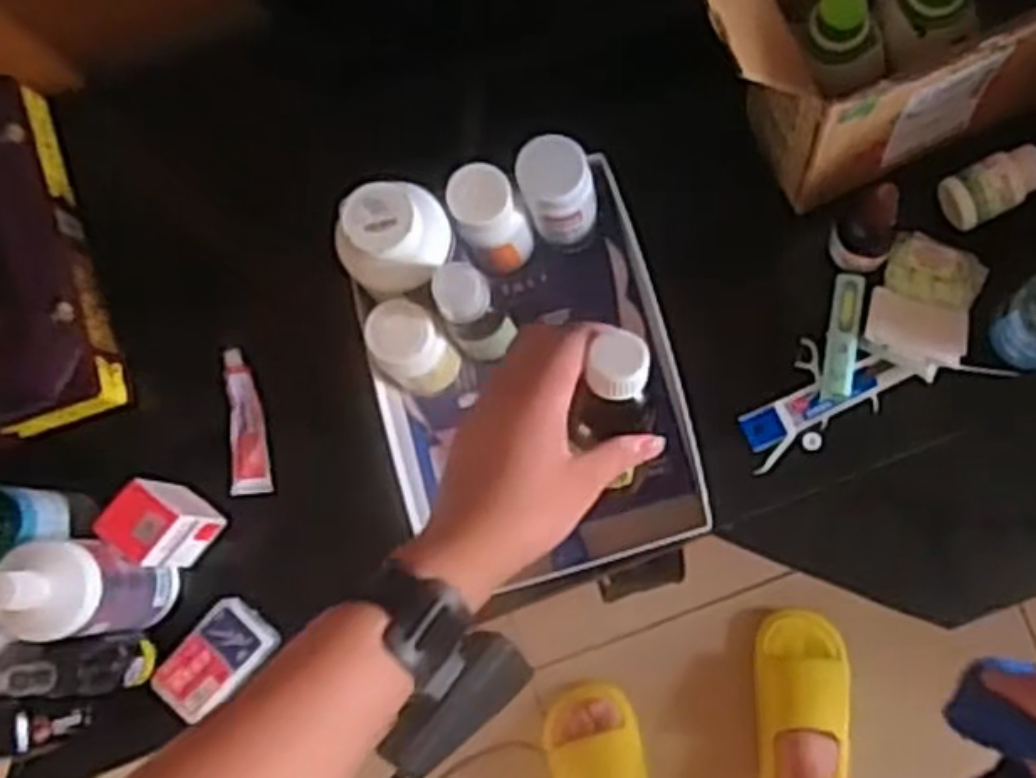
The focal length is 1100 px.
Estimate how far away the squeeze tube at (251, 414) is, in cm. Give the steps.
Opposite edges: (239, 349), (248, 497)
True size ≈ 10.9 cm
Size in the image = √((248 − 239)² + (497 − 349)²) = 148 px
Distance = focal length × true size / size in the image = 1100 × 10.9 / 148 = 81.0 cm
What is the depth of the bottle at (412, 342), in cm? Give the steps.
Opposite edges: (376, 304), (440, 393)
True size ≈ 7.6 cm
Size in the image = √((440 − 376)² + (393 − 304)²) = 110 px
Distance = focal length × true size / size in the image = 1100 × 7.6 / 110 = 76.0 cm
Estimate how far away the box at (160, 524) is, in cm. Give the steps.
Opposite edges: (113, 496), (201, 557)
True size ≈ 7.4 cm
Size in the image = √((201 − 113)² + (557 − 496)²) = 107 px
Distance = focal length × true size / size in the image = 1100 × 7.4 / 107 = 76.1 cm
